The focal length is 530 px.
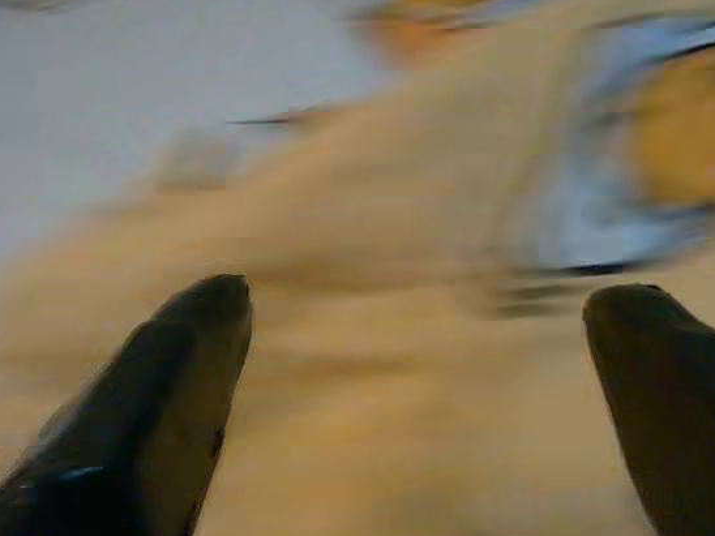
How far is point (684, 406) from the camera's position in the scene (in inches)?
2.77

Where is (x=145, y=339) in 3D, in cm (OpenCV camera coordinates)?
(-3.0, 1.0, 7.5)

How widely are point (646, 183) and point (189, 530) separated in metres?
0.28

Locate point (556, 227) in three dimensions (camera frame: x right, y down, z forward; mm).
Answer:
(100, -20, 260)

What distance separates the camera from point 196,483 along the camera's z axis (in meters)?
0.07

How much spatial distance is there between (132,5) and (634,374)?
38.52 inches

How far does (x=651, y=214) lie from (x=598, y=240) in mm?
34

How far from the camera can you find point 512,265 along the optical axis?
0.809 feet

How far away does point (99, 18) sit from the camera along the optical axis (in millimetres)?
851

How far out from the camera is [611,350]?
0.09m

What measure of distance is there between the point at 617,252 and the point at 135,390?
0.24 metres

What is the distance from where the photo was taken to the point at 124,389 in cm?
6.6

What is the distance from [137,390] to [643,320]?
0.244 ft

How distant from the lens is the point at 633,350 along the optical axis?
83 mm

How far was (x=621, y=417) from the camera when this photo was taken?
8.9 cm

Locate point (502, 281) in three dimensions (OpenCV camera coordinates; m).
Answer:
(0.068, 0.006, 0.242)

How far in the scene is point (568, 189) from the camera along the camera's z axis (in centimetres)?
27.2
